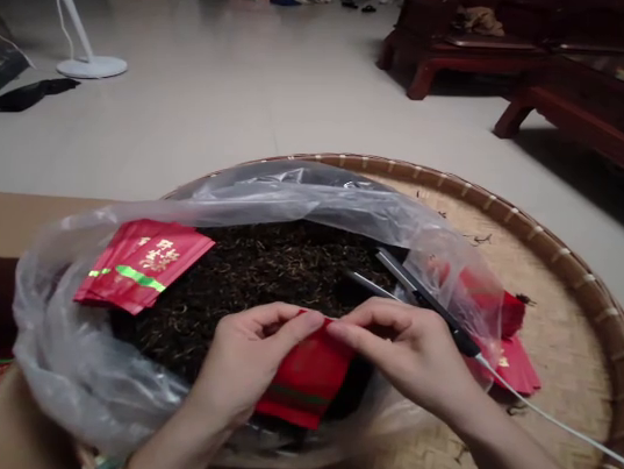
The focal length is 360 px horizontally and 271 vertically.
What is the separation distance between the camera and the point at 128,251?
414 mm

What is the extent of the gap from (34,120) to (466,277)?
184.0 cm

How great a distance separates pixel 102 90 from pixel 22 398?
1.940m

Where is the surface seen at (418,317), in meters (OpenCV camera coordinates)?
(0.080, 0.077, 0.302)

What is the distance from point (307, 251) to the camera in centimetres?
47.6

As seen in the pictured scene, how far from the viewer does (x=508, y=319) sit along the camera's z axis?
49.0 centimetres

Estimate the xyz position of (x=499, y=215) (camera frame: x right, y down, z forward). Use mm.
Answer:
(334, -48, 656)

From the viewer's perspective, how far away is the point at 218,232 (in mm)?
461

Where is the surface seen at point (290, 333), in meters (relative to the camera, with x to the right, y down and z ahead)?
(-0.017, 0.094, 0.309)

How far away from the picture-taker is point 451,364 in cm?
29.1

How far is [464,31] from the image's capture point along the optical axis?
1.742m

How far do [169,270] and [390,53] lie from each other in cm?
227.4

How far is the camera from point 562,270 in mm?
589

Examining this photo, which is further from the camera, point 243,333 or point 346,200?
point 346,200

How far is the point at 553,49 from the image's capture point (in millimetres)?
1828

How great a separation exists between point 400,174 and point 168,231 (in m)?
0.472

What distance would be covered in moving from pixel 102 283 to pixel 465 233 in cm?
57.0

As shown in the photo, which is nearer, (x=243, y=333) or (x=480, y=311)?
(x=243, y=333)

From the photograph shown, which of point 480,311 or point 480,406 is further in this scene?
point 480,311

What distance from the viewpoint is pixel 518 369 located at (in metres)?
0.490

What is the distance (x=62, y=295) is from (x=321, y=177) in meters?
0.345
